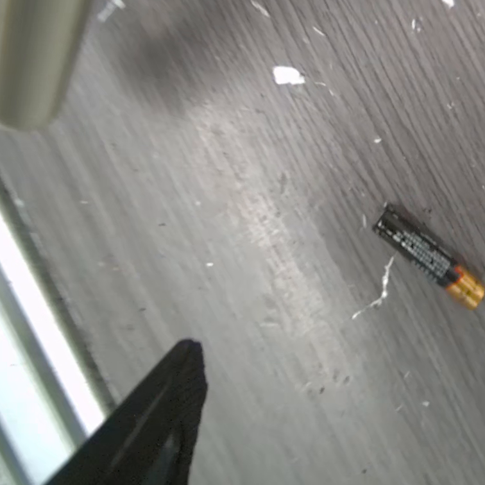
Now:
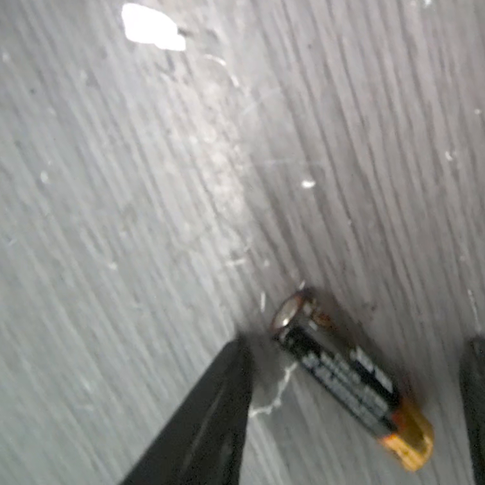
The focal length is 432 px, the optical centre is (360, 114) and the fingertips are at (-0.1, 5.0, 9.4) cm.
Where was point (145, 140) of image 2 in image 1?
[289, 135]
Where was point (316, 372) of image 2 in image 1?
[402, 244]
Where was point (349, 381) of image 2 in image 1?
[423, 247]
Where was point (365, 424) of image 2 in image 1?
[437, 276]
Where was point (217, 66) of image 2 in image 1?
[322, 87]
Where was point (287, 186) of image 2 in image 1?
[367, 144]
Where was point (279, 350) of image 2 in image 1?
[378, 245]
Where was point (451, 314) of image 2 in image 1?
[477, 204]
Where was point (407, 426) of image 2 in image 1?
[465, 275]
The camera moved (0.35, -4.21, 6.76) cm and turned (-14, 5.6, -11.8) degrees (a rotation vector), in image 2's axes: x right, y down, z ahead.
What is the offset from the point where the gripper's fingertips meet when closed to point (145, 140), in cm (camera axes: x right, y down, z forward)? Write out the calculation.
Same point in image 1: (289, 135)
Lens distortion: small
Without the rotation = (289, 135) rotated by (14, -5.6, 11.8) degrees = (251, 8)
Parallax in y = 8 - 140 = -132 px
Pixels from centre = 8 - 114 = -106 px
Depth = (focal length * move down - pixels from centre * move ahead) / parallax = (432 * (-4.21) - (-106) * 6.76) / (-132) = (-1818.72 - (-716.56)) / (-132) = -1102.16 / (-132) = 8.3 cm
Right of the camera = (x - centre x) * depth / focal length = (145 - 360) * 8.3 / 432 = -4.1 cm
Down from the camera = (y - centre y) * depth / focal length = (140 - 114) * 8.3 / 432 = 0.5 cm
Offset = (right, down, depth) - fingertips = (-4.1, 0.5, 8.3) - (-0.1, 5.0, 9.4) = (-4.0, -4.5, -1.1) cm
Between the fingers? no
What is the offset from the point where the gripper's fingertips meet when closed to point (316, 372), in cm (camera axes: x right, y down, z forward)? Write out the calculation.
Same point in image 1: (402, 244)
Lens distortion: small
Without the rotation = (402, 244) rotated by (14, -5.6, 11.8) degrees = (343, 136)
Parallax in y = 136 - 372 = -236 px
Pixels from centre = 136 - 114 = 22 px
Depth = (focal length * move down - pixels from centre * move ahead) / parallax = (432 * (-4.21) - 22 * 6.76) / (-236) = (-1818.72 - 148.72) / (-236) = -1967.44 / (-236) = 8.3 cm
Right of the camera ~ -0.8 cm
Down from the camera ~ 4.7 cm
Offset = (right, down, depth) - fingertips = (-0.8, 4.7, 8.3) - (-0.1, 5.0, 9.4) = (-0.7, -0.3, -1.1) cm
Between the fingers? yes
